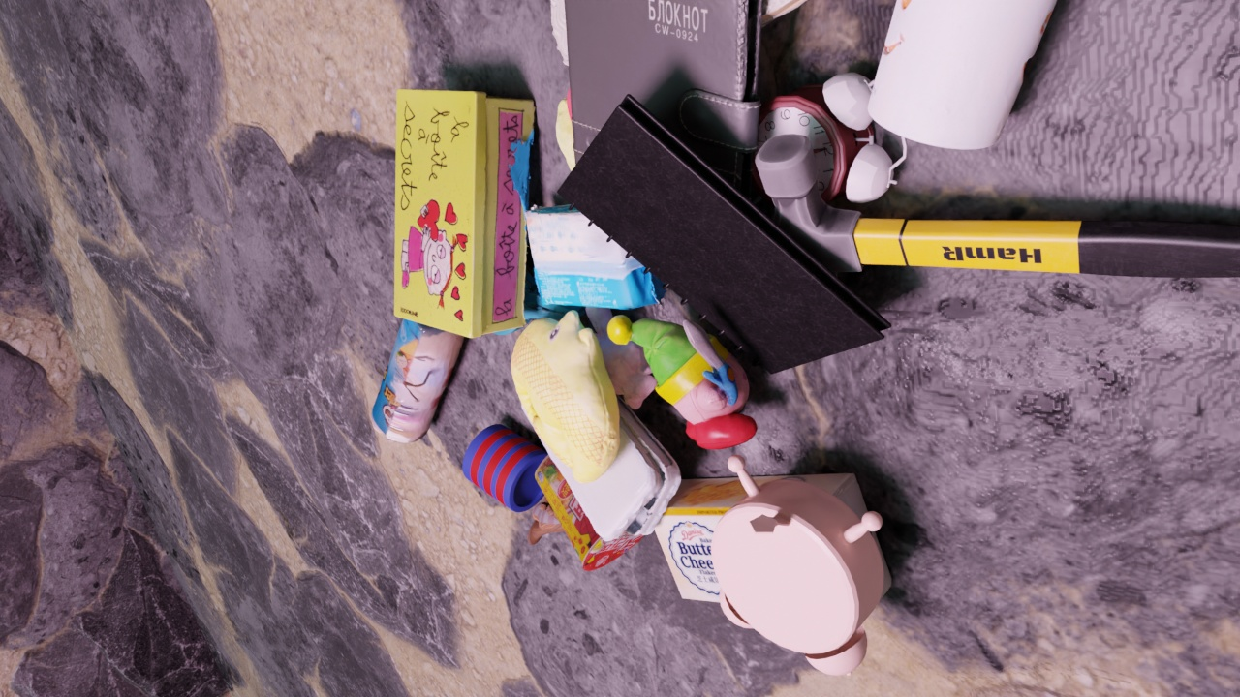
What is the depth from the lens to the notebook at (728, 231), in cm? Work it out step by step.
Edges: (613, 111), (873, 342)
Actual span across the view ~ 25.6 cm
Span in pixels = sqrt((873 - 613)**2 + (342 - 111)**2) = 348 px
Focal length ~ 890 px
Distance = focal length * actual span / span in pixels = 890 * 25.6 / 348 = 65.5 cm
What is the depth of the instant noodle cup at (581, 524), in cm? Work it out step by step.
Edges: (535, 472), (627, 551)
Actual span across the view ~ 12.6 cm
Span in pixels = sqrt((627 - 535)**2 + (551 - 472)**2) = 121 px
Distance = focal length * actual span / span in pixels = 890 * 12.6 / 121 = 92.7 cm
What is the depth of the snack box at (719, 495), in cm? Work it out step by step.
Edges: (675, 584), (855, 475)
Actual span across the view ~ 18.9 cm
Span in pixels = sqrt((855 - 675)**2 + (584 - 475)**2) = 210 px
Distance = focal length * actual span / span in pixels = 890 * 18.9 / 210 = 80.1 cm
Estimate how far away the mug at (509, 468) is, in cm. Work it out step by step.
Edges: (467, 448), (543, 497)
Actual span across the view ~ 10.5 cm
Span in pixels = sqrt((543 - 467)**2 + (497 - 448)**2) = 90 px
Distance = focal length * actual span / span in pixels = 890 * 10.5 / 90 = 103.8 cm
